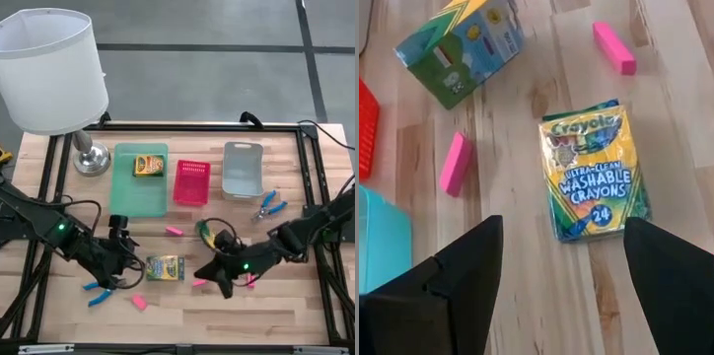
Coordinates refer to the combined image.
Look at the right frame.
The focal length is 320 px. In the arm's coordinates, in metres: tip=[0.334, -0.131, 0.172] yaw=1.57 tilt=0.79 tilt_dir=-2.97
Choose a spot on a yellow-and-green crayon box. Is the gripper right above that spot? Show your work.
Yellow-and-green crayon box: at (594, 168)
Going straight down, the gripper lands at: (581, 285)
Offset right in the picture ≈ 0.016 m
Offset up in the picture ≈ 0.081 m
Picture right, in the arm's axes = (cos(yaw), sin(yaw)) = (cos(1.57), sin(1.57)) = (0.001, 1.000)
Picture up, in the arm's axes = (-sin(yaw), cos(yaw)) = (-1.000, 0.001)
Move = offset right × picture right + offset up × picture up = 0.016 × (0.001, 1.000) + 0.081 × (-1.000, 0.001) = (-0.081, 0.016) m
Target = tip + move = (0.334, -0.131) + (-0.081, 0.016) = (0.253, -0.115) m
Length of the move = √((-0.081)² + 0.016²) = 0.083 m
Lined up (within 0.02 m)? 0.083 ≥ 0.02, so no
